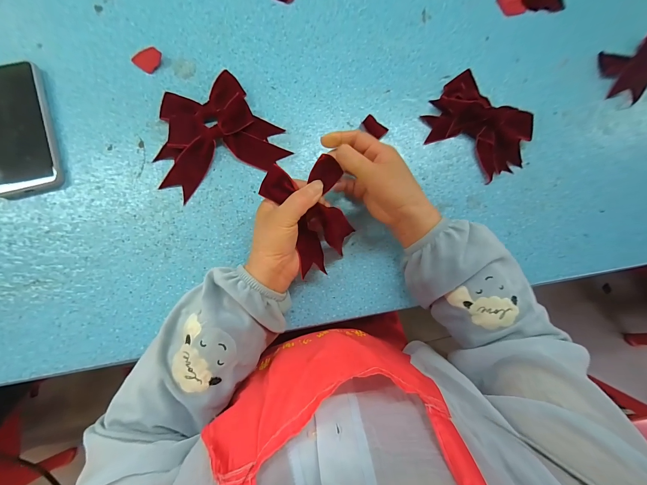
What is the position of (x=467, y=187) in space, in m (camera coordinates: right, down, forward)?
(0.200, -0.077, 0.386)

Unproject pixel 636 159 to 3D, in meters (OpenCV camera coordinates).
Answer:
(0.456, -0.121, 0.406)

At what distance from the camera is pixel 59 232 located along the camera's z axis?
13.40 inches

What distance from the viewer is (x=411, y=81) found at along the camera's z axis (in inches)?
15.73

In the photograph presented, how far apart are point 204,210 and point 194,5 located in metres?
0.290

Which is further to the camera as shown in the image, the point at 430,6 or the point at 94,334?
the point at 430,6

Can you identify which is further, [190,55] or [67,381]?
[67,381]

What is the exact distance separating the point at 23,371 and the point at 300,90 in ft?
1.572

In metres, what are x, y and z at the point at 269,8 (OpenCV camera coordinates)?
(-0.077, -0.332, 0.395)

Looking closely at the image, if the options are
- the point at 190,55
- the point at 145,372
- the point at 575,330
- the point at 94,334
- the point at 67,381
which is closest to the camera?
the point at 145,372

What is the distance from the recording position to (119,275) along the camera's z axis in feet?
1.117

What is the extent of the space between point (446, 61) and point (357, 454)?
1.606 feet

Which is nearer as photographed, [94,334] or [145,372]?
[145,372]

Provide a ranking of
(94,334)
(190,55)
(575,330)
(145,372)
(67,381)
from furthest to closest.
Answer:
(575,330), (67,381), (190,55), (94,334), (145,372)

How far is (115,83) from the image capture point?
36.6cm

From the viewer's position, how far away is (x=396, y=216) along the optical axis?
0.999 feet

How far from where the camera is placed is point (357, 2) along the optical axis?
40.6cm

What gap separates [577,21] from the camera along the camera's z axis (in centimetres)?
42.8

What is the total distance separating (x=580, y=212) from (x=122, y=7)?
0.692m

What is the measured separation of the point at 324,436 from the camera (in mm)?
204

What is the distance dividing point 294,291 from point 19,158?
0.369 meters

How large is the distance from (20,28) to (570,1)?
787mm

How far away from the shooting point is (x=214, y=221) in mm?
356
